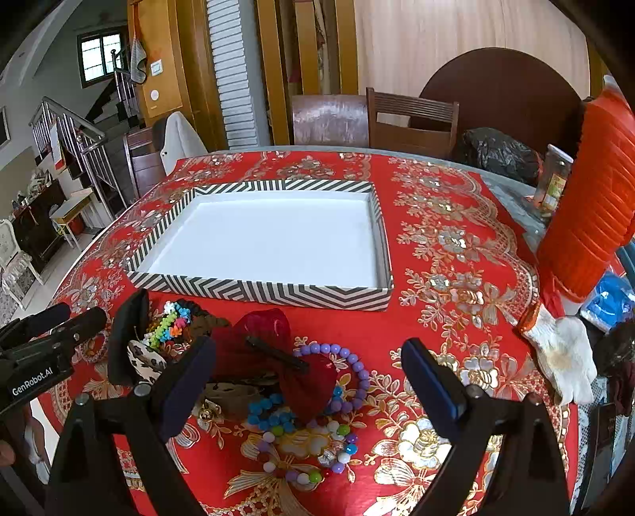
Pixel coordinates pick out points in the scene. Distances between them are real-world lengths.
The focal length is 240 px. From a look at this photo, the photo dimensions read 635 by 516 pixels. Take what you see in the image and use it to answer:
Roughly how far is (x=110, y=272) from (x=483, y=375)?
0.536m

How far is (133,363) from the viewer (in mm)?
156

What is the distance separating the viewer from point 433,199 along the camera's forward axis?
0.395 metres

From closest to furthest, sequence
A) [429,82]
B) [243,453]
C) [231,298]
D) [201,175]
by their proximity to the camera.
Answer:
[243,453]
[231,298]
[201,175]
[429,82]

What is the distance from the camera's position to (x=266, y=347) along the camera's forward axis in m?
0.180

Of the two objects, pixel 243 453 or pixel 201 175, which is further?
pixel 201 175

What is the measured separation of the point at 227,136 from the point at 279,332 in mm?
1290

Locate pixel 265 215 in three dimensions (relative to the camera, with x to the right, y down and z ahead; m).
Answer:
(-0.066, -0.089, 0.375)

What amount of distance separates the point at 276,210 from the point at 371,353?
0.269 m

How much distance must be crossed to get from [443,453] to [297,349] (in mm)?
166

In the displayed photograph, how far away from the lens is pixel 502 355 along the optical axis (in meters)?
0.182

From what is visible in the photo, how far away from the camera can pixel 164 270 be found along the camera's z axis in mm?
306

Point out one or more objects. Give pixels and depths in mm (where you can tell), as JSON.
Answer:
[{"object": "dark red velvet bow", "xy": [278, 353], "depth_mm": 178}, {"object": "purple bead bracelet", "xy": [353, 365]}, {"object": "blue bead bracelet", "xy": [268, 417]}, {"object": "counter", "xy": [457, 278], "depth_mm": 262}, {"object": "striped tray", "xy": [262, 292], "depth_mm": 239}, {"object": "white work glove", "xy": [564, 357]}]

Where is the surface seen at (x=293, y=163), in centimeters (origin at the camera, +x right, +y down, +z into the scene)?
(-3.1, -26.0, 54.3)

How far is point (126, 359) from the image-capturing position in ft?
0.583

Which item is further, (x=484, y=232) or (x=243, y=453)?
(x=484, y=232)

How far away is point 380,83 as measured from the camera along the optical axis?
857 mm

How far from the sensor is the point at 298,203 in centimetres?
39.3
